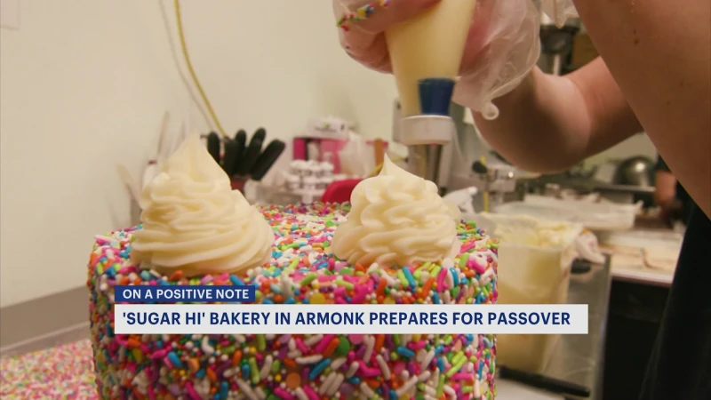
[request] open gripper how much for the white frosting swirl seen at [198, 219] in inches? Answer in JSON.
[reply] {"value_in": 2.0}
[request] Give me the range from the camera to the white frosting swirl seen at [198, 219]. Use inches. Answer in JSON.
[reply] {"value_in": 9.0}
